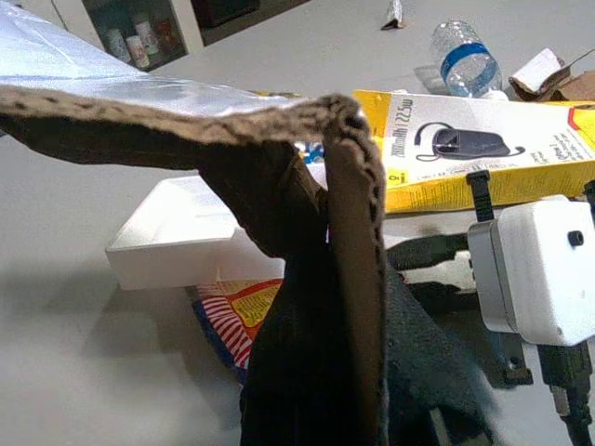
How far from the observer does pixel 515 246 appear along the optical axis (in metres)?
0.129

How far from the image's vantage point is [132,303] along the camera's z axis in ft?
0.850

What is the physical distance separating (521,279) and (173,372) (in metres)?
0.186

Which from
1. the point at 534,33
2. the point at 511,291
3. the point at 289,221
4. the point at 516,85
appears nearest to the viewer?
the point at 289,221

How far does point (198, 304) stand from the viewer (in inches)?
9.34

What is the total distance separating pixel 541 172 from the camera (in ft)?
0.811

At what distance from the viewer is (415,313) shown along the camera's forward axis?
6.5cm

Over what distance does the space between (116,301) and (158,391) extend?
3.29 inches

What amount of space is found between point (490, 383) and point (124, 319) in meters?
0.223

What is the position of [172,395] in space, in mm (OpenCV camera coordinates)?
(-71, 96, 206)

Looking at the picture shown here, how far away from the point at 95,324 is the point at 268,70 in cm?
44.3

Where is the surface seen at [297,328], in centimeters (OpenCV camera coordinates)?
(-0.1, 1.9, 6.5)

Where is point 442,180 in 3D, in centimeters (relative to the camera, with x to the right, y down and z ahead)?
(9.9, -2.9, 26.3)

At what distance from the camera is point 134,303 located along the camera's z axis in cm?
25.9

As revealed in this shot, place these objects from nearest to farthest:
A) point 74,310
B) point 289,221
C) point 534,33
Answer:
point 289,221 < point 74,310 < point 534,33

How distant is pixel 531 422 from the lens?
0.561 feet

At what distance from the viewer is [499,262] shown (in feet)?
0.439

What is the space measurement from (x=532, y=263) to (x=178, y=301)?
0.209 meters

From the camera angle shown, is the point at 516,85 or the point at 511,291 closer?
the point at 511,291

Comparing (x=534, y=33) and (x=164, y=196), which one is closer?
(x=164, y=196)

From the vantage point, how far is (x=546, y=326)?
0.395 ft

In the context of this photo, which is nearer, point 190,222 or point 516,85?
point 190,222

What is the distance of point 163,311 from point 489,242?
203 mm
